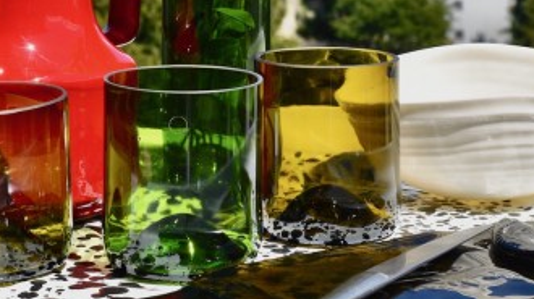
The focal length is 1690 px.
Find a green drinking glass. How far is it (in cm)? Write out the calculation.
Location: (180, 170)
Endpoints: (173, 280), (186, 65)
Size in the image = √((186 − 173)² + (280 − 65)²) = 215 px
Real size ≈ 10.7 cm
Depth = focal length × real size / size in the image = 1690 × 10.7 / 215 = 84.1 cm
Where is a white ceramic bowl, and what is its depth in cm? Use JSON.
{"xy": [504, 118], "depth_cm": 94.3}
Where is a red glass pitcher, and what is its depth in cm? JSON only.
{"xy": [23, 4], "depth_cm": 93.6}
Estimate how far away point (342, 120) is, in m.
0.891
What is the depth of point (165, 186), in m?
0.832
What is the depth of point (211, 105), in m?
0.826
